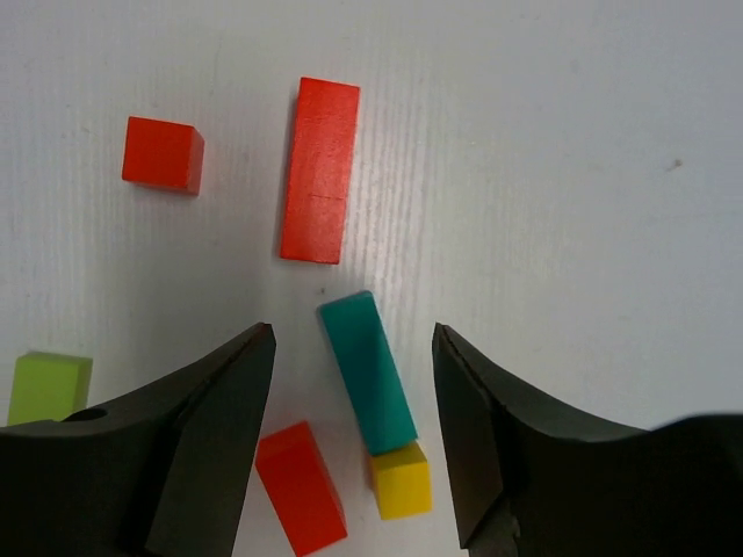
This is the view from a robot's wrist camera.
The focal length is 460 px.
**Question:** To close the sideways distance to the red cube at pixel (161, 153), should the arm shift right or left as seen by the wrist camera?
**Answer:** left

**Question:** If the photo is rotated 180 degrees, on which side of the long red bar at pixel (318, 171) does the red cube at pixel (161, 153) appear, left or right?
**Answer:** right

